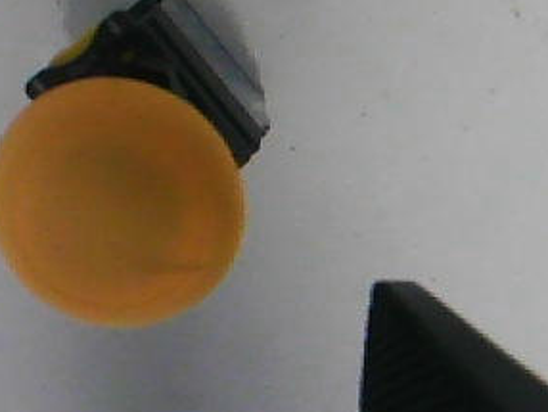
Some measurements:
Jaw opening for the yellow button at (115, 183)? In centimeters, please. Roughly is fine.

About 4 cm.

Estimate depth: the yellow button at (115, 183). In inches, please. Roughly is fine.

The depth is 5 in.

